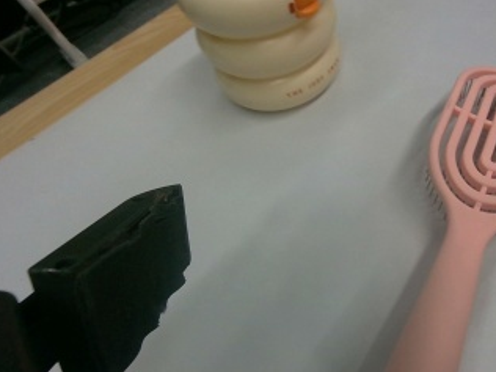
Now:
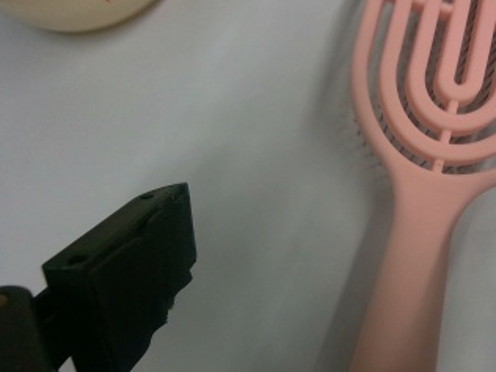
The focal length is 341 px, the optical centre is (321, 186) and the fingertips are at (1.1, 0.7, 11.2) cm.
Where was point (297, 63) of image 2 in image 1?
[390, 147]
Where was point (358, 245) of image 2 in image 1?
[416, 263]
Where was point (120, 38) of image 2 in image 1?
[284, 119]
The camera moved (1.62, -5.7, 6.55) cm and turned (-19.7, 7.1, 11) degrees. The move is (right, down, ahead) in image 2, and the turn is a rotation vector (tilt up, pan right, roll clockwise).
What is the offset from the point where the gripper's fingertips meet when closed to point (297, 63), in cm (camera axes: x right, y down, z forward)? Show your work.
Match in image 1: (390, 147)
Lens distortion: small
Without the rotation = (390, 147) rotated by (19.7, -7.1, -11) degrees = (330, 10)
Disparity in y = 10 − 63 = -53 px
Pixels from centre = 10 − 186 = -176 px
Depth = (focal length × move down − pixels from centre × move ahead) ÷ disparity = (341 × (-5.7) − (-176) × 6.55) ÷ (-53) = (-1943.7 − (-1152.8)) ÷ (-53) = -790.9 ÷ (-53) = 14.9 cm
Right of the camera = (x − centre x) × depth ÷ focal length = (297 − 321) × 14.9 ÷ 341 = -1.0 cm
Down from the camera = (y − centre y) × depth ÷ focal length = (63 − 186) × 14.9 ÷ 341 = -5.4 cm
Offset = (right, down, depth) − fingertips = (-1.0, -5.4, 14.9) − (1.1, 0.7, 11.2) = (-2.1, -6.1, 3.7) cm
Would closing now pinch that exact spot? no
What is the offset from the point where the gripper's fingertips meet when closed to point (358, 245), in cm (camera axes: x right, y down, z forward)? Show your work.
Match in image 1: (416, 263)
Lens distortion: small
Without the rotation = (416, 263) rotated by (19.7, -7.1, -11) degrees = (372, 130)
Disparity in y = 130 − 245 = -115 px
Pixels from centre = 130 − 186 = -56 px
Depth = (focal length × move down − pixels from centre × move ahead) ÷ disparity = (341 × (-5.7) − (-56) × 6.55) ÷ (-115) = (-1943.7 − (-366.8)) ÷ (-115) = -1576.9 ÷ (-115) = 13.7 cm
Right of the camera = (x − centre x) × depth ÷ focal length = (358 − 321) × 13.7 ÷ 341 = 1.5 cm
Down from the camera = (y − centre y) × depth ÷ focal length = (245 − 186) × 13.7 ÷ 341 = 2.4 cm
Offset = (right, down, depth) − fingertips = (1.5, 2.4, 13.7) − (1.1, 0.7, 11.2) = (0.4, 1.7, 2.5) cm
Would closing now pinch that exact spot? no
